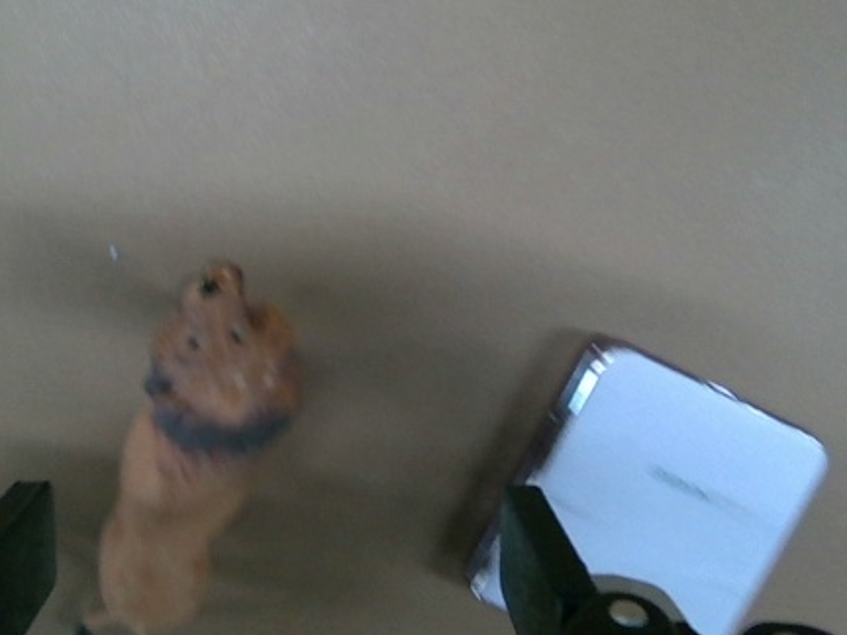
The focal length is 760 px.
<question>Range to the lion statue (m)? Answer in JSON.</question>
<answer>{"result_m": 0.180}</answer>
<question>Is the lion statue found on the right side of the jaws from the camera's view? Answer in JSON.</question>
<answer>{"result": false}</answer>
